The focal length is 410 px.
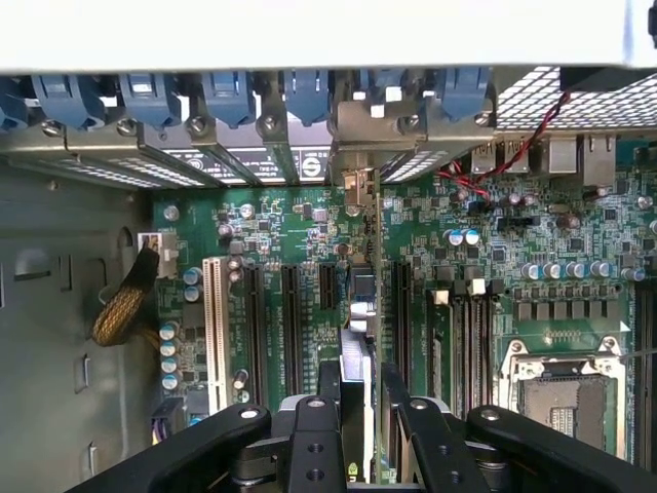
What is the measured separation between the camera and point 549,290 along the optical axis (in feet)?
0.754

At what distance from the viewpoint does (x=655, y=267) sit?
22.8 centimetres

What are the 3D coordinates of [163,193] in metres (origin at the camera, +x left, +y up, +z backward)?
(0.090, 0.032, -0.222)

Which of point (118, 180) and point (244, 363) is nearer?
point (118, 180)

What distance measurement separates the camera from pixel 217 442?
8.9cm

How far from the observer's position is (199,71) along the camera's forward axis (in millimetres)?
74

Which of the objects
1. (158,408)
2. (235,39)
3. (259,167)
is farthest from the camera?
(158,408)

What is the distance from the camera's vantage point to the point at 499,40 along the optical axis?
7.4 centimetres

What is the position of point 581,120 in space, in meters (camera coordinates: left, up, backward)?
(-0.110, 0.057, -0.174)

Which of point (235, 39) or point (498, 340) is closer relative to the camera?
point (235, 39)

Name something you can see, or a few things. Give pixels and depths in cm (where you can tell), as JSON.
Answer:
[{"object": "CPU socket", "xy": [558, 394], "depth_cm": 23.2}, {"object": "blue slot clips", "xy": [308, 98], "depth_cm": 10.3}, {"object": "gpu", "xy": [356, 308]}]

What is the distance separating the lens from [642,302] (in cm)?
22.9

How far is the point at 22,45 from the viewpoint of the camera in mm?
70

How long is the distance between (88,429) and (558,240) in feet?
0.836

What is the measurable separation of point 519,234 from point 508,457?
0.162 metres

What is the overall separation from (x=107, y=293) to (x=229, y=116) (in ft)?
0.410

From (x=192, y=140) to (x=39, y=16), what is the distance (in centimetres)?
4.9

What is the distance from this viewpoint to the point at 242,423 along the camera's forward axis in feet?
0.316
